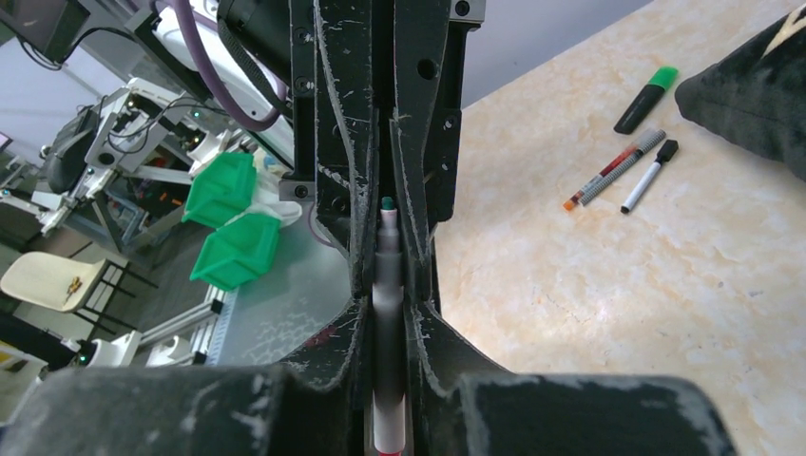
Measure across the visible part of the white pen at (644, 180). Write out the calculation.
Physical size: about 10.6 cm
Edges: (621, 212), (675, 140)
Size in pixels = sqrt((675 - 621)^2 + (212 - 140)^2) = 90 px
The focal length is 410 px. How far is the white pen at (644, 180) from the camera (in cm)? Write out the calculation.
Depth = focal length * physical size / size in pixels = 410 * 10.6 / 90 = 48.3 cm
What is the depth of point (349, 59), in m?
0.14
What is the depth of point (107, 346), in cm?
91.6
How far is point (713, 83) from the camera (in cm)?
38.5
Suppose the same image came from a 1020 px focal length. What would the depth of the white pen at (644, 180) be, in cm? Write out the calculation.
Depth = focal length * physical size / size in pixels = 1020 * 10.6 / 90 = 120.1 cm
